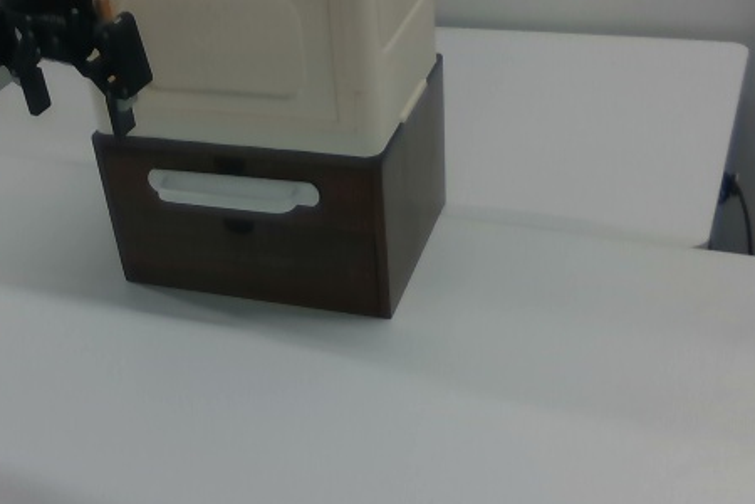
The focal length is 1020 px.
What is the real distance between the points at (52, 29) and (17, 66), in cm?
6.5
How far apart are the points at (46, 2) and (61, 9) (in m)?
0.012
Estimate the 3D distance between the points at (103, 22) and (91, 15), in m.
0.017
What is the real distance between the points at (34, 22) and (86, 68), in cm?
5.7
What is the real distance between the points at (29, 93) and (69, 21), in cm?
10.4
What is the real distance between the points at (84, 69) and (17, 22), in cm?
7.1
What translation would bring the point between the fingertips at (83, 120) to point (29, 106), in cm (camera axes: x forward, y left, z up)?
0.8, 4.7, 1.2
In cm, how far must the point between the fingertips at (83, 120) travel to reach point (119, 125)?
5.0
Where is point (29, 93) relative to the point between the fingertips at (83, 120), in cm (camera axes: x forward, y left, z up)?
-0.1, 4.5, 2.3
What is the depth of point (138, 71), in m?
0.800
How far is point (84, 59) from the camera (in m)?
0.792
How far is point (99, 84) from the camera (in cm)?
80.3
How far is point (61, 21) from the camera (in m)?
0.783
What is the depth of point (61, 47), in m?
0.789
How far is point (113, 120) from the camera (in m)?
0.822
